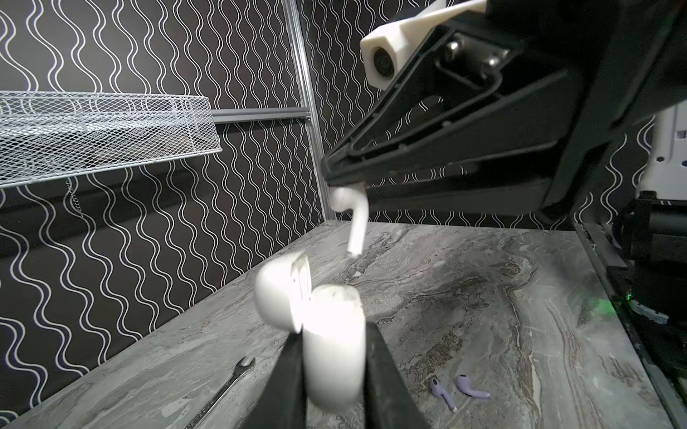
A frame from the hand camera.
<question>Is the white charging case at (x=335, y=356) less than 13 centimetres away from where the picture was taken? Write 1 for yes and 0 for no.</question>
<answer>1</answer>
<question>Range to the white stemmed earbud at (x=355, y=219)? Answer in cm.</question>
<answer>The camera is separated from the white stemmed earbud at (x=355, y=219) by 9.9 centimetres.</answer>
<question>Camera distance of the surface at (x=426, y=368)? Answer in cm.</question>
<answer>The depth of the surface at (x=426, y=368) is 30.5 centimetres.</answer>
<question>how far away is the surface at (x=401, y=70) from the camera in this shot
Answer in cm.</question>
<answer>The surface at (x=401, y=70) lies at roughly 10.4 centimetres from the camera.</answer>
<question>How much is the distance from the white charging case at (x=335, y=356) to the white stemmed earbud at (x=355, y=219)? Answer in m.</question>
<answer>Measured point to point, the white charging case at (x=335, y=356) and the white stemmed earbud at (x=355, y=219) are 0.047 metres apart.</answer>
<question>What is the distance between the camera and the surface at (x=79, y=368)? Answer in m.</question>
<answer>From the lens, the surface at (x=79, y=368) is about 0.433 metres away.</answer>
